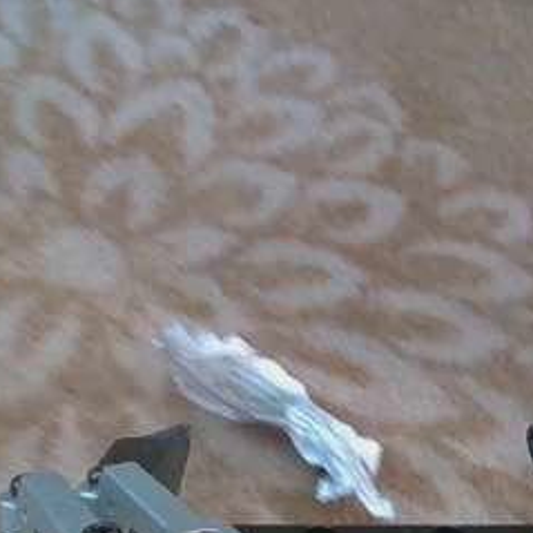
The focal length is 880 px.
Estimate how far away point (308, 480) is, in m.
0.274
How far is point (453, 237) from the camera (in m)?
0.396
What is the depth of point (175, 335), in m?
0.266
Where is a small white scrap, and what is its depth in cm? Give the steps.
Position in the image: (233, 382)
Endpoints: (165, 329), (391, 503)
Size in pixels = sqrt((391 - 165)^2 + (503 - 329)^2) = 285 px
True size ≈ 8.9 cm
Distance = focal length * true size / size in pixels = 880 * 8.9 / 285 = 27.5 cm
